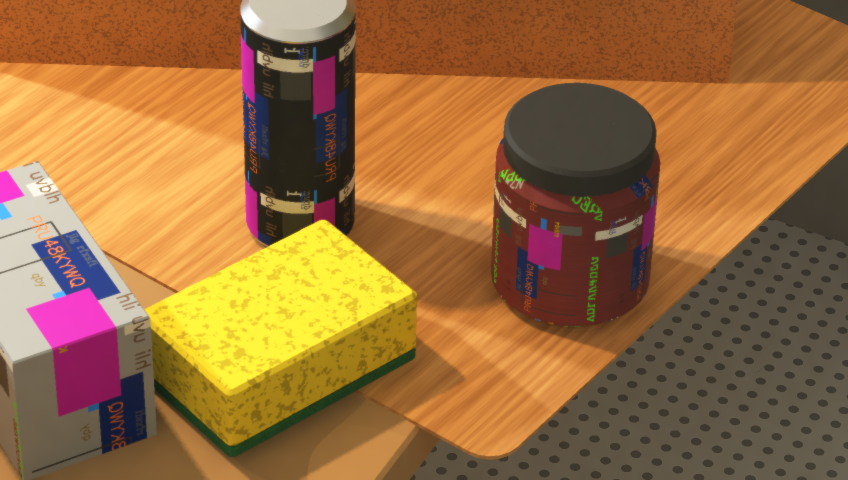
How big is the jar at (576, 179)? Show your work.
Actual span ≈ 11.4 cm
Opposite edges: (570, 326), (581, 83)
Apparent span = √((581 - 570)² + (326 - 83)²) = 243 px
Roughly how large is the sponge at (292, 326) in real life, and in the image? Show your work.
Actual span ≈ 11.8 cm
Opposite edges: (164, 396), (391, 273)
Apparent span = √((391 - 164)² + (396 - 273)²) = 258 px
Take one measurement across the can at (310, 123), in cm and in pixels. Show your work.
Actual span ≈ 5.2 cm
Opposite edges: (243, 123), (354, 123)
Apparent span = 354 - 243 = 111 px
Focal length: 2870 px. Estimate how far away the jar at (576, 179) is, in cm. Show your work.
Distance from the camera = focal length · actual span / apparent span = 2870 · 11.4 / 243 = 134.6 cm
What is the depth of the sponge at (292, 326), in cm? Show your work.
Distance from the camera = focal length · actual span / apparent span = 2870 · 11.8 / 258 = 131.3 cm
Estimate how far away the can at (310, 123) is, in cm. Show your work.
Distance from the camera = focal length · actual span / apparent span = 2870 · 5.2 / 111 = 134.5 cm
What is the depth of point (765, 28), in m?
1.54
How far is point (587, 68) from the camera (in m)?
1.49
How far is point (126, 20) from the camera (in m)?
1.48
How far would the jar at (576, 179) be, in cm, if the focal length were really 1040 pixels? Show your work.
Distance from the camera = focal length · actual span / apparent span = 1040 · 11.4 / 243 = 48.8 cm
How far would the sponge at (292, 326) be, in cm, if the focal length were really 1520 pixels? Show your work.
Distance from the camera = focal length · actual span / apparent span = 1520 · 11.8 / 258 = 69.5 cm
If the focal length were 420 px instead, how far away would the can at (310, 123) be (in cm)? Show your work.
Distance from the camera = focal length · actual span / apparent span = 420 · 5.2 / 111 = 19.7 cm
